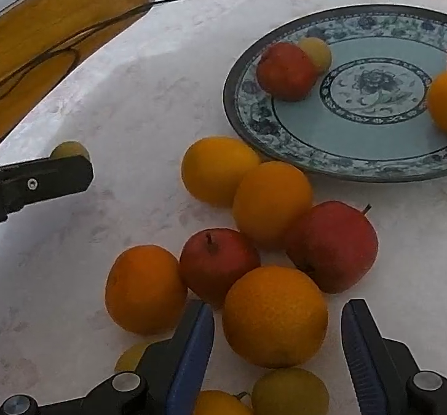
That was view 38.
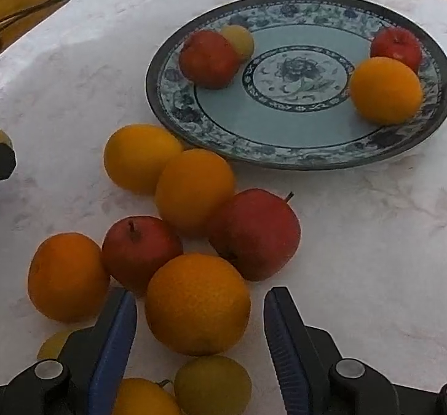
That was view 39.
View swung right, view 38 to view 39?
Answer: yes
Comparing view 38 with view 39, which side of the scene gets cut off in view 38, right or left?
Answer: right
